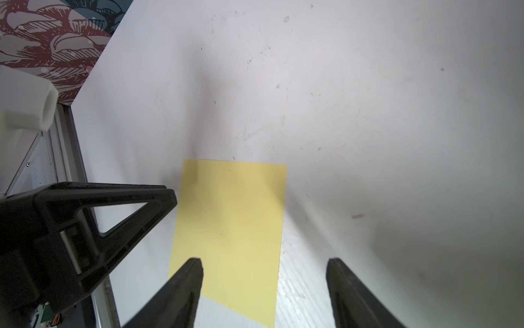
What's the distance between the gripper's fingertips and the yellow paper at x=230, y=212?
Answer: about 8.0 cm
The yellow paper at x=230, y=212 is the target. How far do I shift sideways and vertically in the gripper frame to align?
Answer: left: 3.1 cm, then down: 2.5 cm
